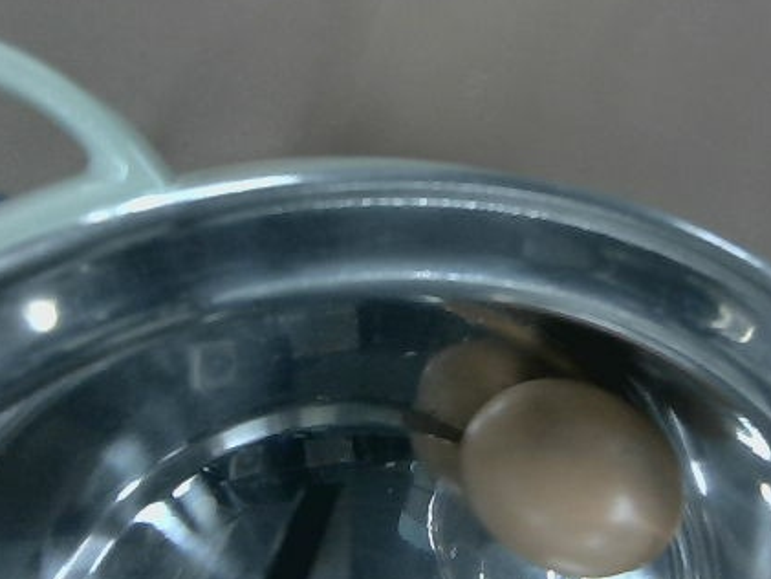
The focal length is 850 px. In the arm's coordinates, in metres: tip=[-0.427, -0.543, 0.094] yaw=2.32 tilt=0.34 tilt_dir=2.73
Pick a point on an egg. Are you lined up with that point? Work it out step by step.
Egg: at (570, 475)
Going straight down, the gripper lands at: (514, 479)
Offset right in the image ≈ 0.012 m
Offset up in the image ≈ 0.001 m
Image right, in the arm's axes = (cos(yaw), sin(yaw)) = (cos(2.32), sin(2.32)) = (-0.681, 0.732)
Image up, in the arm's axes = (-sin(yaw), cos(yaw)) = (-0.732, -0.681)
Move = offset right × image right + offset up × image up = 0.012 × (-0.681, 0.732) + 0.001 × (-0.732, -0.681) = (-0.009, 0.008) m
Target = tip + move = (-0.427, -0.543) + (-0.009, 0.008) = (-0.436, -0.535) m
Distance to move = √((-0.009)² + 0.008²) = 0.012 m
Lined up (within 0.02 m)? 0.012 < 0.02, so yes
